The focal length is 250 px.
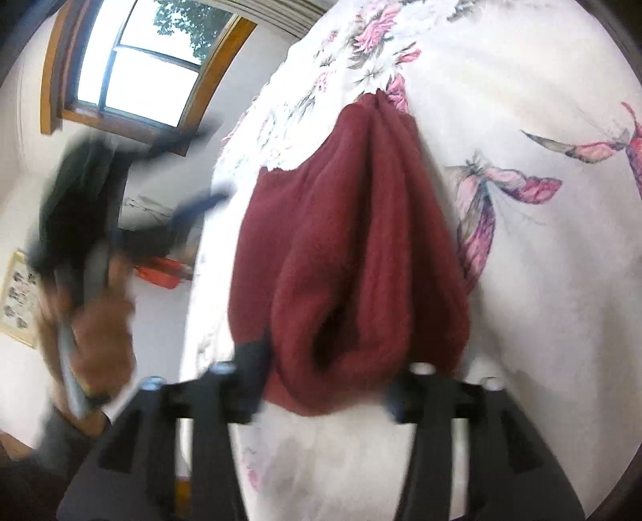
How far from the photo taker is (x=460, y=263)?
0.104 m

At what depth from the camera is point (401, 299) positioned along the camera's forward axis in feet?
0.313

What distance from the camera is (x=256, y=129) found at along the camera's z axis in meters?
0.744

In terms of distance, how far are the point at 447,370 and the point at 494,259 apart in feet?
0.175

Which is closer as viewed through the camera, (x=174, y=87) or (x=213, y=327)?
(x=213, y=327)

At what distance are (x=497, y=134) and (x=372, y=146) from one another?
7.5cm

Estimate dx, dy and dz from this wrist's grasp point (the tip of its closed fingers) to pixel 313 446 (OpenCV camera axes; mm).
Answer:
(-9, 103, 20)

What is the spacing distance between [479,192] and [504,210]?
0.017 meters

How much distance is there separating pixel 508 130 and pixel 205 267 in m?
0.801

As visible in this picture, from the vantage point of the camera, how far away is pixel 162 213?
2.341 meters

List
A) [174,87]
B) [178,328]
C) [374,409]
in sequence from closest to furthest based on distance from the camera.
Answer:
1. [374,409]
2. [174,87]
3. [178,328]

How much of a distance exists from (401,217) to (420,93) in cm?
12.0

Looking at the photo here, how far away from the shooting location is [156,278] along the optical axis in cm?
199.1

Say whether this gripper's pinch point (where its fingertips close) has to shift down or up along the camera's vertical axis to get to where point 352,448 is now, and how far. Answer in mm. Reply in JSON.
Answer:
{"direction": "down", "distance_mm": 80}

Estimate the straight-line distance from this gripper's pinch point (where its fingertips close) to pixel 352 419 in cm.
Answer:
6.3

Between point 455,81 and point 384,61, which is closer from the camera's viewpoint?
point 455,81

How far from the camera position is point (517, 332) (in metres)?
0.073

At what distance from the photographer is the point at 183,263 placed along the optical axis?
7.384 feet

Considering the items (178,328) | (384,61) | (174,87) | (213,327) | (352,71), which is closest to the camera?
(384,61)

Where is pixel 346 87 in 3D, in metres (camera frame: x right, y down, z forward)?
(0.032, -0.241, 0.272)

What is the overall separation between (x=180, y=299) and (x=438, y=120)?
2.671 metres

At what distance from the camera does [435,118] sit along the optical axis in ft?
0.424

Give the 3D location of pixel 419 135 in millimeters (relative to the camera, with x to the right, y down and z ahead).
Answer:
(64, -86, 139)

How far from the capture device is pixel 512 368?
0.070 meters

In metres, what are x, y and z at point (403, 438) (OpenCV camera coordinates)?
(0.042, 0.091, 0.099)

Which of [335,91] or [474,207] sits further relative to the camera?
[335,91]

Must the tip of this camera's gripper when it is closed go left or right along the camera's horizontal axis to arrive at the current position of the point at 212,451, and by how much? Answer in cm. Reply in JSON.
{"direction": "left", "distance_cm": 2.8}
